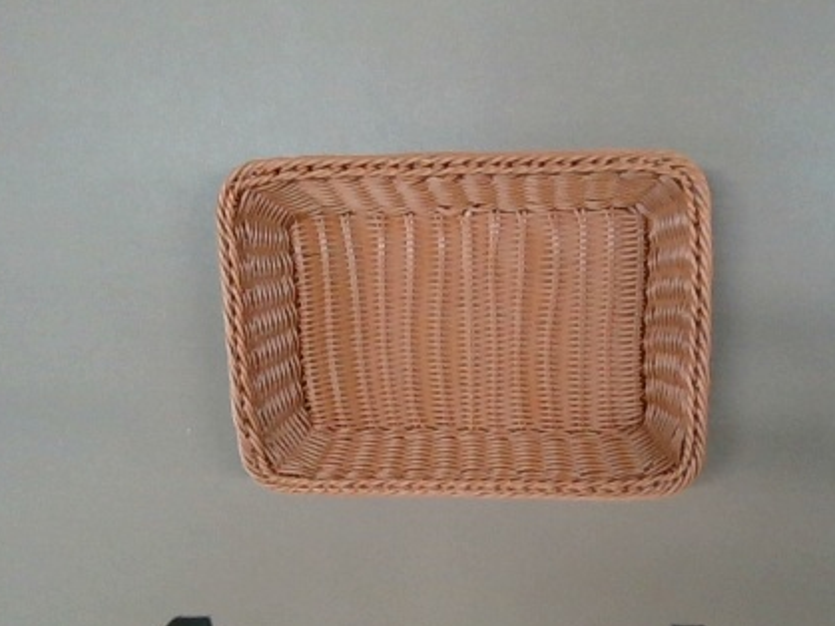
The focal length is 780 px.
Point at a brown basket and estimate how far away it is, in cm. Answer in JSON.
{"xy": [455, 321], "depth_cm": 60.6}
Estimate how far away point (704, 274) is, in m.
0.53
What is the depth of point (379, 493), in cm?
57.9
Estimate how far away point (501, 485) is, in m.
0.57
